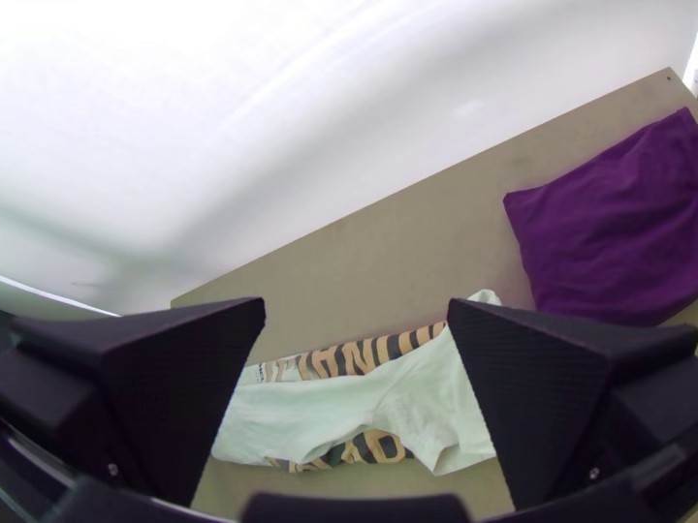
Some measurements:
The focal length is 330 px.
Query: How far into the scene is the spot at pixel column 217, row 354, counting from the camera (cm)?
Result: 8.1 cm
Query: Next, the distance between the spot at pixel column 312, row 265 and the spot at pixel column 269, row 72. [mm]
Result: 319 mm
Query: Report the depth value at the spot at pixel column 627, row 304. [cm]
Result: 23.7 cm
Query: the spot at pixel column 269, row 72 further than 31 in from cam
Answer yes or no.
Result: no
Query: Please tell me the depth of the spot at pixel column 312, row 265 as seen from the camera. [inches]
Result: 22.1 in
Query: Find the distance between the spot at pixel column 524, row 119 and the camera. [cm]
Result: 45.9 cm
